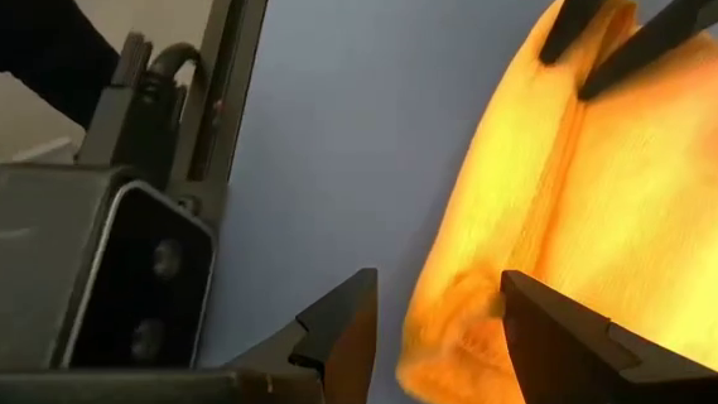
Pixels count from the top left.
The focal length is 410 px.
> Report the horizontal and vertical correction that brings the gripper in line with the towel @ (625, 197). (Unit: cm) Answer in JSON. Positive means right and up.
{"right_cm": 7.0, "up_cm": 1.1}
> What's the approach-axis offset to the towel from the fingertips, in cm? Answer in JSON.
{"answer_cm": 4.3}
